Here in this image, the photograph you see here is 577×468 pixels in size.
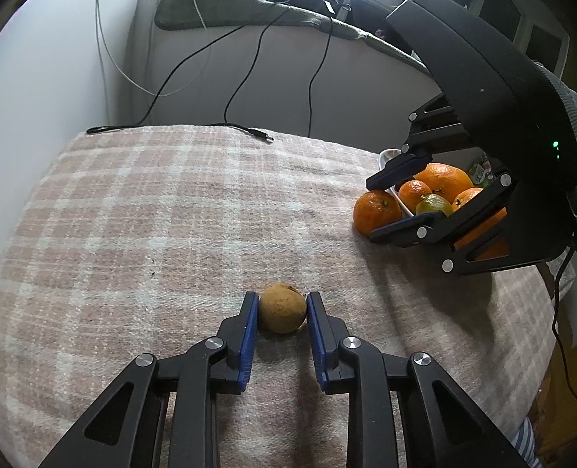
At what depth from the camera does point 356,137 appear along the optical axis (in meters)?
0.588

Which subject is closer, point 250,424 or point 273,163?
point 250,424

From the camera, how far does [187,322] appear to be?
0.105 m

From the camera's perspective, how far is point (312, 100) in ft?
1.583

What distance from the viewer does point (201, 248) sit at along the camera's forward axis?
0.450 feet

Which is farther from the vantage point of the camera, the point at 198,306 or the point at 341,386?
the point at 198,306

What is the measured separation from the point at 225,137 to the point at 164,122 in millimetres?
334

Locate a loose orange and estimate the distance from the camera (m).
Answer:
(376, 210), 0.166 m

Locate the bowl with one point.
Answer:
[384,156]

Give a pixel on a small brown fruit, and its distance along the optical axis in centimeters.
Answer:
(283, 308), 10.7 centimeters

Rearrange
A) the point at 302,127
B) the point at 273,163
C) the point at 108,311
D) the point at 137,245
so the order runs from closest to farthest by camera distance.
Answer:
the point at 108,311 → the point at 137,245 → the point at 273,163 → the point at 302,127

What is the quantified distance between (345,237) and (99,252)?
17.6 centimetres

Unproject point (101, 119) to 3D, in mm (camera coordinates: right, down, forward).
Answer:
(-314, -197, 265)

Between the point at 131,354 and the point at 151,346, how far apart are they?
1.2cm

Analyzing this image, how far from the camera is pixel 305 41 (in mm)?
362

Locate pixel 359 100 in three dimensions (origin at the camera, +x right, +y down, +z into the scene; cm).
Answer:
(17.9, -33.4, 49.9)

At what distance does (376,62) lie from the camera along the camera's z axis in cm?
41.6

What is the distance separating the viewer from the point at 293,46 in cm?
36.9

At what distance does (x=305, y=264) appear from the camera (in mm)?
153

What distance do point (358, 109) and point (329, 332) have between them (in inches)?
23.04
